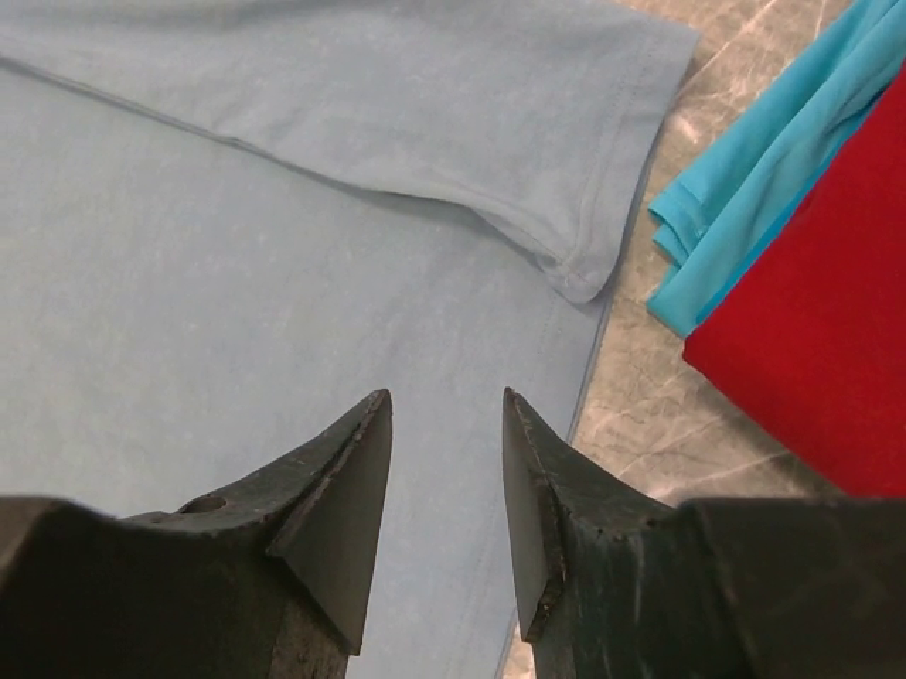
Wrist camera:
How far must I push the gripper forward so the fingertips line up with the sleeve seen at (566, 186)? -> Roughly 13.4 cm.
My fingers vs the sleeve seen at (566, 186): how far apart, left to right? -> Right 5.1 cm.
